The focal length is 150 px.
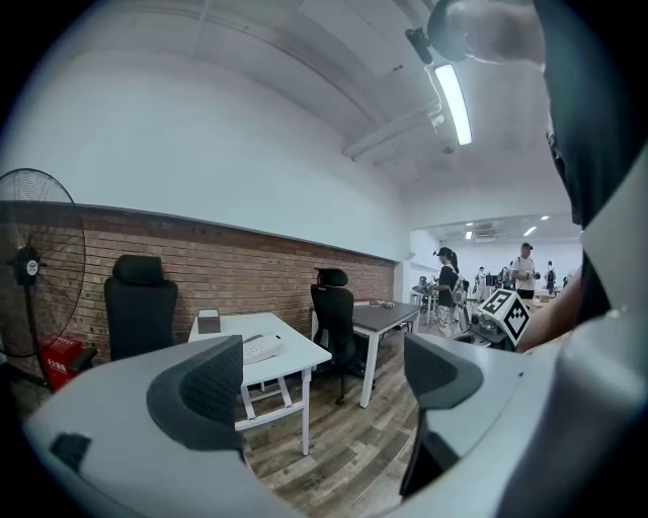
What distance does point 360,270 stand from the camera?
2.265 meters

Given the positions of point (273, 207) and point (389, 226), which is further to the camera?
point (389, 226)

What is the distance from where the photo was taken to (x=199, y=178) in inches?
33.52

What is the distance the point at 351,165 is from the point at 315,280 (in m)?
1.741

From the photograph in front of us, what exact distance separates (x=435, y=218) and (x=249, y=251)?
3.099 m

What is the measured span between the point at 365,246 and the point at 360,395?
1.769 metres

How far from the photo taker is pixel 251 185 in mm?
1120

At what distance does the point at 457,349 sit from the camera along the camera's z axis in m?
0.054

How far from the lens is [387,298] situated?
282.1 centimetres

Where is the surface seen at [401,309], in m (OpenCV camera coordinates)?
(0.853, 0.582, 1.632)

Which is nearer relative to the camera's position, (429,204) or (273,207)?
(273,207)

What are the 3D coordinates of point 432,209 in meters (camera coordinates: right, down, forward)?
(2.039, -0.958, 2.567)

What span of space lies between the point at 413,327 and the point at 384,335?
0.965 meters

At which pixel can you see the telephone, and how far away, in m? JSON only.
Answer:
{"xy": [261, 347], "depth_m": 0.571}

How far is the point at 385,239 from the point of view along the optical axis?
100.03 inches

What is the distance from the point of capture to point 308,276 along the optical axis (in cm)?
161.9

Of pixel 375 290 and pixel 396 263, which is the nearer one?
pixel 375 290

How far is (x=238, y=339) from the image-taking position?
7.5 centimetres
